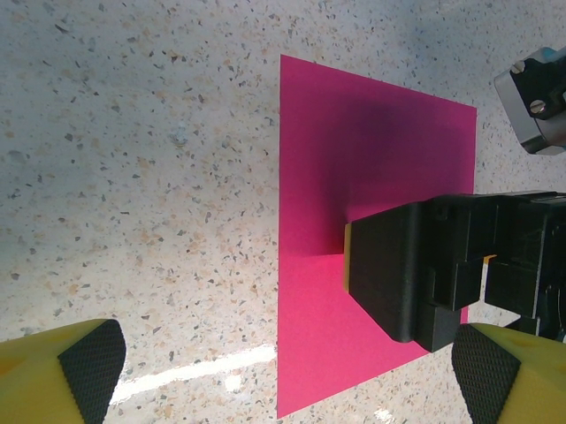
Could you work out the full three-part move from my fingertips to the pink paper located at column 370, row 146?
0.049 m right, 0.013 m up and 0.139 m forward.

